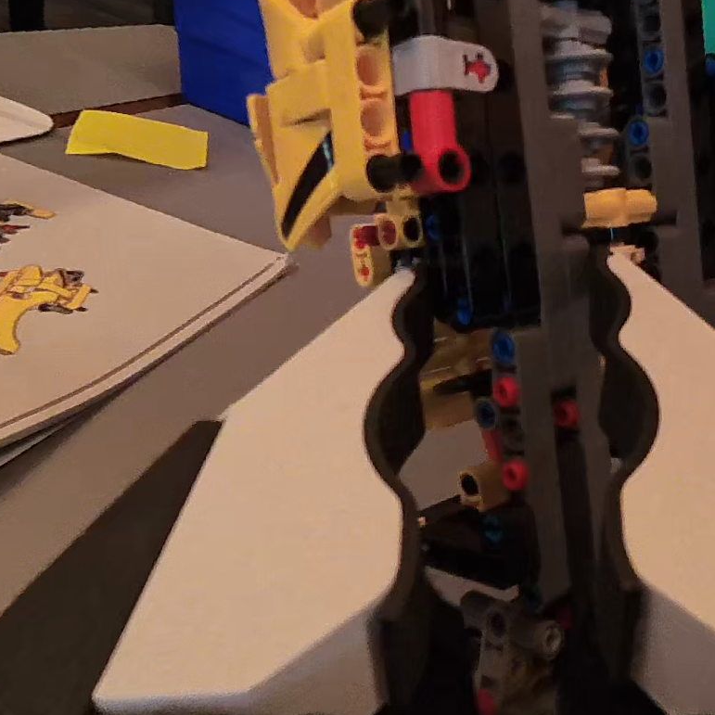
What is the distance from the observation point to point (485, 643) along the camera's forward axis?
157 mm

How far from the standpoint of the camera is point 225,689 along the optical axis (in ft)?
0.223

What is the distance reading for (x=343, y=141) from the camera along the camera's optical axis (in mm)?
132

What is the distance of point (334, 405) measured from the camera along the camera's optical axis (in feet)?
0.323

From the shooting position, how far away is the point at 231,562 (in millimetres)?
80

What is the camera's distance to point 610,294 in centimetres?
11.9

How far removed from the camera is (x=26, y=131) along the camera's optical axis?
504mm

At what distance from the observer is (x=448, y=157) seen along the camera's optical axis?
0.126 m

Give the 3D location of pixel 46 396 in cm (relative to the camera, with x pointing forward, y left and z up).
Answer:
(30.1, 10.5, -1.4)

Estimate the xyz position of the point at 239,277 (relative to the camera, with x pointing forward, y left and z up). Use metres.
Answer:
(0.399, 0.053, 0.041)

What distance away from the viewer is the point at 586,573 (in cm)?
14.5
